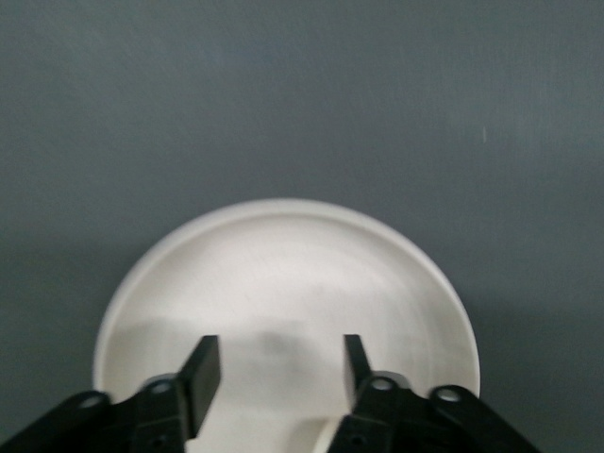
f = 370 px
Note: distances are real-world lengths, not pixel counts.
pixel <349, 324> distance from pixel <465, 52>: 15.5 cm
pixel <260, 175> camera distance: 19.9 cm
direct distance pixel <587, 135>–pixel <260, 175>: 17.4 cm
3D distance between pixel <394, 73> and pixel <241, 216>: 10.8 cm
pixel <539, 105> range from camera: 18.9 cm
depth to pixel <587, 135>: 19.0 cm
lens-to-pixel <465, 52> distance: 18.7 cm
